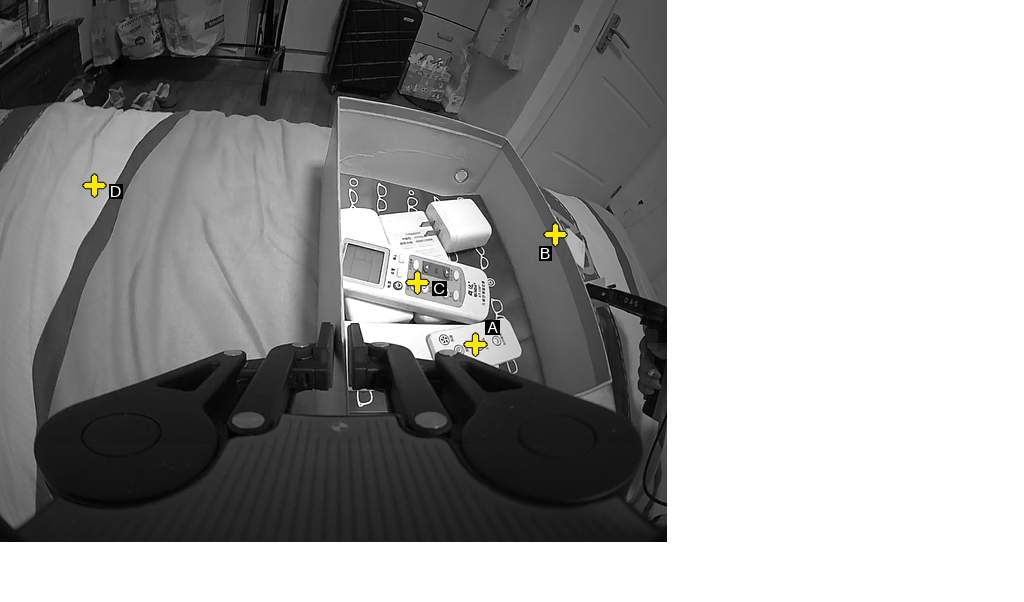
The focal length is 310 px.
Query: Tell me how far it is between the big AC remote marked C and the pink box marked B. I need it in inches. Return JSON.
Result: {"answer_in": 5.5}
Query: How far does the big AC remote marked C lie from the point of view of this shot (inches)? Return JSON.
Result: {"answer_in": 9.9}
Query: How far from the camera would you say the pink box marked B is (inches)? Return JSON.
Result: {"answer_in": 9.3}
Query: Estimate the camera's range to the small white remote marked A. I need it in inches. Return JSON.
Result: {"answer_in": 8.9}
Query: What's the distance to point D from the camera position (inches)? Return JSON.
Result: {"answer_in": 11.0}
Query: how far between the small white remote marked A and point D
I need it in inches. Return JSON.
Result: {"answer_in": 16.9}
